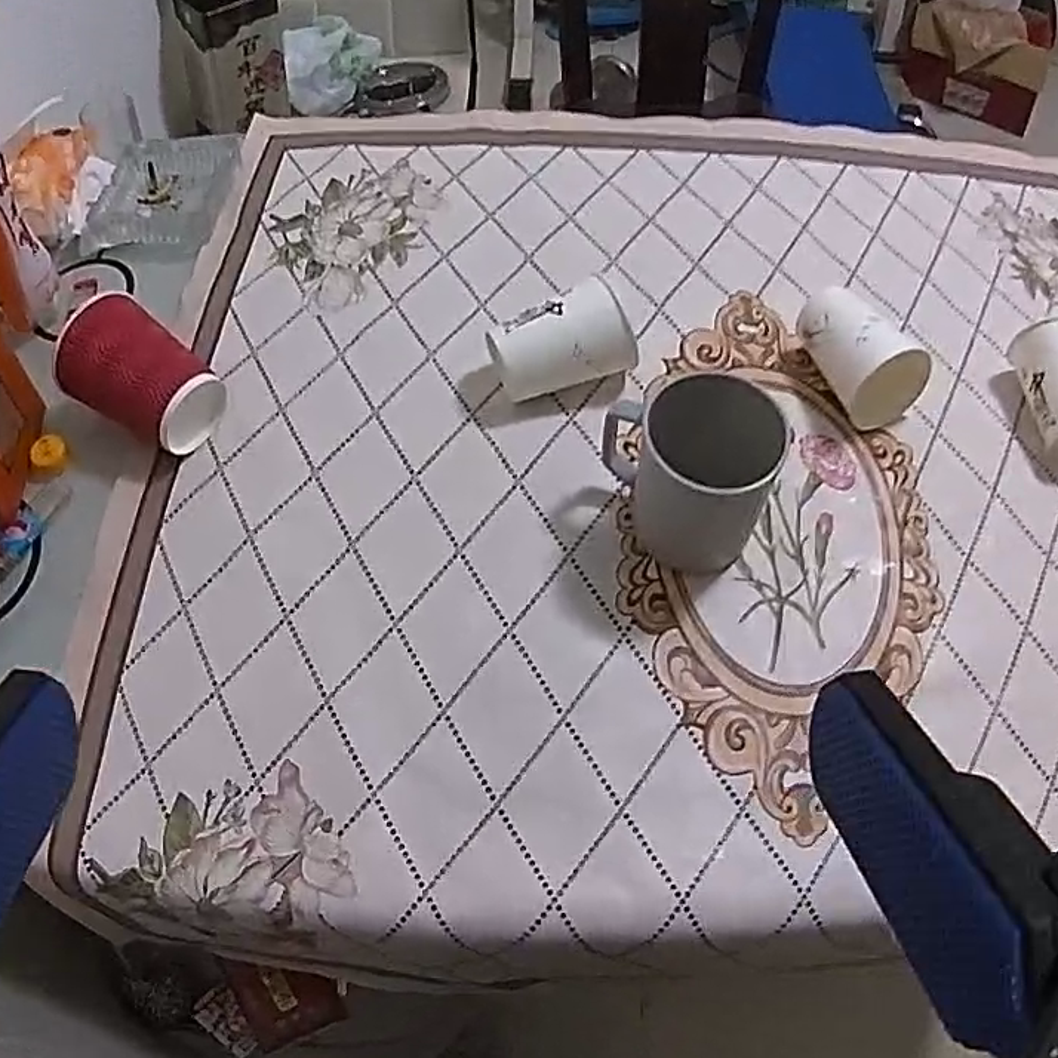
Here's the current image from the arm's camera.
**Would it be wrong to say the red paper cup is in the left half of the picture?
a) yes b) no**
b

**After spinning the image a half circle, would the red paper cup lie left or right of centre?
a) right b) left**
a

